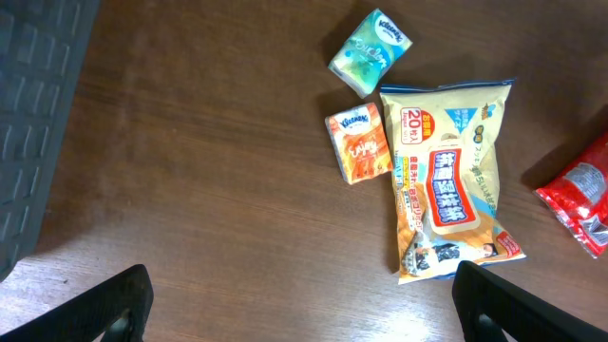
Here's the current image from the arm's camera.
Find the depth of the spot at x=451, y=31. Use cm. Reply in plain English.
The range from the camera to the spot at x=451, y=31 is 34.9 cm.

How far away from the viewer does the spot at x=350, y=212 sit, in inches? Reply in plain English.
The distance from the camera to the spot at x=350, y=212 is 13.8 in.

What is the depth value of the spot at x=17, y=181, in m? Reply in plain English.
Seen from the camera, the spot at x=17, y=181 lies at a depth of 0.258 m.

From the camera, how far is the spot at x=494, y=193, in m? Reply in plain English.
The camera sees the spot at x=494, y=193 at a depth of 0.342 m.

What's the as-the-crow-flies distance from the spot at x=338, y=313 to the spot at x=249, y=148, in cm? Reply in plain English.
distance from the spot at x=338, y=313 to the spot at x=249, y=148 is roughly 21.6 cm

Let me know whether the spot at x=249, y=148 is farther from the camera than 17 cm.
Yes.

